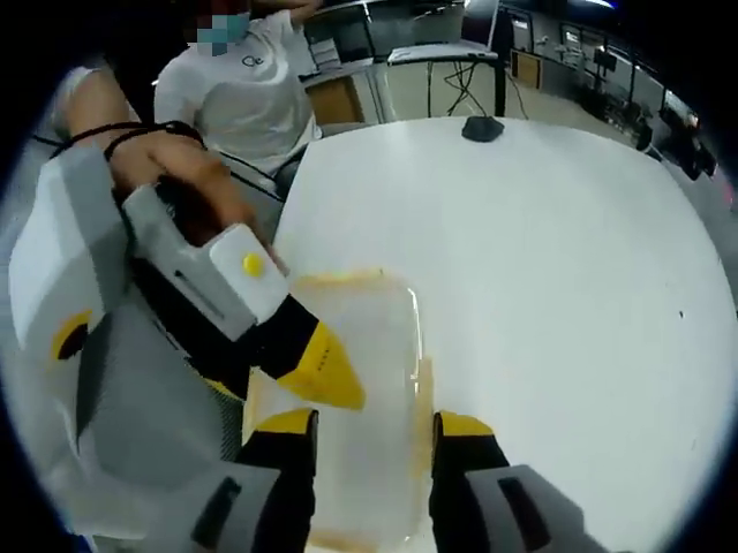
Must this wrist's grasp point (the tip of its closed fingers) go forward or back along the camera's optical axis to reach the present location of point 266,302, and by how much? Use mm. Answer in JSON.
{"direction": "back", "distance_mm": 52}

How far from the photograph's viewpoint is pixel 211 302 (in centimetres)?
7.0

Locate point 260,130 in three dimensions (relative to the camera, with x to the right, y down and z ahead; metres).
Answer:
(-0.338, -0.501, 0.566)

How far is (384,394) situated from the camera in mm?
189

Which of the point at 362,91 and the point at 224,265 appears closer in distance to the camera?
the point at 224,265

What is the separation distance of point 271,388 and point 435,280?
0.192 m

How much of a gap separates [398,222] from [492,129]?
0.911 ft

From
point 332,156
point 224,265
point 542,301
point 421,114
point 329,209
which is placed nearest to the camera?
point 224,265

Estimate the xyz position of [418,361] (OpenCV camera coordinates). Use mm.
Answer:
(40, 57, 196)

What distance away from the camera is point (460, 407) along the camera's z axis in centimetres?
17.0

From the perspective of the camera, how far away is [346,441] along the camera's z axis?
174 mm

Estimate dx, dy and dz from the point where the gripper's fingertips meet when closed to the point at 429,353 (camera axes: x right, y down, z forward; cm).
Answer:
(3.9, -0.5, 7.0)

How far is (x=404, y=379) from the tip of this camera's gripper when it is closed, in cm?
6.8

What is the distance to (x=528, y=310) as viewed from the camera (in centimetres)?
19.2

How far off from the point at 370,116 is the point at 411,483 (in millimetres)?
2196

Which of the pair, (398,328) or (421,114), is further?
(421,114)

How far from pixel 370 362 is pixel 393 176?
259 millimetres

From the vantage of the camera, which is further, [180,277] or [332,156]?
[332,156]

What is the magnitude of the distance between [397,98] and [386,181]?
2.447m

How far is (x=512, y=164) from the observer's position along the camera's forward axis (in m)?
0.292

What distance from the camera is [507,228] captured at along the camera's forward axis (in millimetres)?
238

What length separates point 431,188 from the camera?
0.293 meters

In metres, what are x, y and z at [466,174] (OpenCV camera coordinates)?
(0.136, -0.169, 0.296)

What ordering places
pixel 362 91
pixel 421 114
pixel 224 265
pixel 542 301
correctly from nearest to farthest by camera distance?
1. pixel 224 265
2. pixel 542 301
3. pixel 362 91
4. pixel 421 114

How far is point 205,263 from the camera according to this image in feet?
0.201

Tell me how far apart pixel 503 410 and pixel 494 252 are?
15.5cm

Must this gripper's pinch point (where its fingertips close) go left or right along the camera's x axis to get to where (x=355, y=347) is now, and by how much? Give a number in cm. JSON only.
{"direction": "left", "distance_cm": 2.4}
